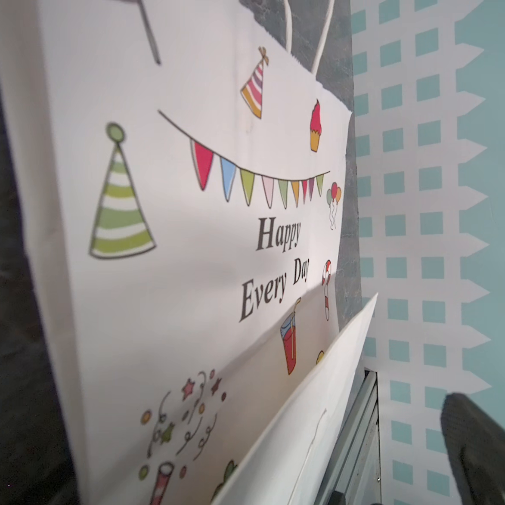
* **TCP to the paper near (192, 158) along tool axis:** 4 centimetres
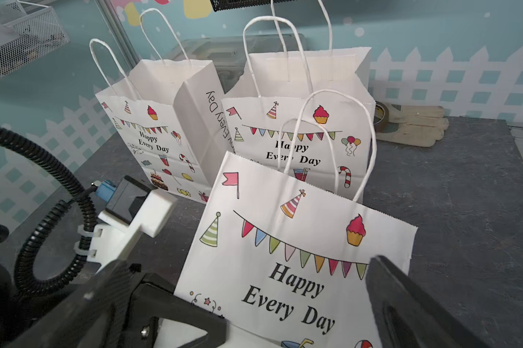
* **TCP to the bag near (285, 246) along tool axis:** 9 centimetres
